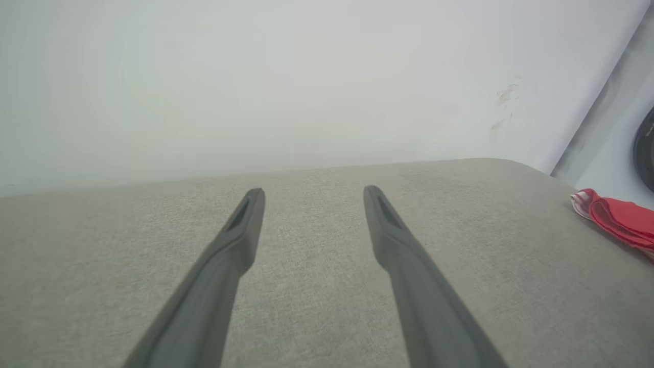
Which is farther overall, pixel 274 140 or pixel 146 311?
pixel 274 140

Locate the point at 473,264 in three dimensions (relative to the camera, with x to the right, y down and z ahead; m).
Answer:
(0.150, 0.091, 0.251)

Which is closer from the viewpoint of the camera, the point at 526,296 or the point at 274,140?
the point at 526,296

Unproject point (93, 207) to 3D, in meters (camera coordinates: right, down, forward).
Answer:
(-0.266, 0.037, 0.278)

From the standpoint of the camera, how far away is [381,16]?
48.0 cm

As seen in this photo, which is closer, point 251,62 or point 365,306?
point 365,306

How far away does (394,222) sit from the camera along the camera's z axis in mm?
86

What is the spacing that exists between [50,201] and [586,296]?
23.26 inches

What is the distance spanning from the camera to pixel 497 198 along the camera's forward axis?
37.7 centimetres

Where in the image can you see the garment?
(618,219)

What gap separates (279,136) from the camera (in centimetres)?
52.8

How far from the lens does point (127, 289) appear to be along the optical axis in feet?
0.624

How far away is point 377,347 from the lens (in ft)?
0.570

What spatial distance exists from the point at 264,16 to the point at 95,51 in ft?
0.869

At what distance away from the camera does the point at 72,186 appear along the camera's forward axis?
44.2 centimetres

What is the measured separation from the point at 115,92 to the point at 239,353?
0.449m

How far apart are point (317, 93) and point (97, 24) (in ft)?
1.180

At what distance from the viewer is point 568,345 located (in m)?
0.189
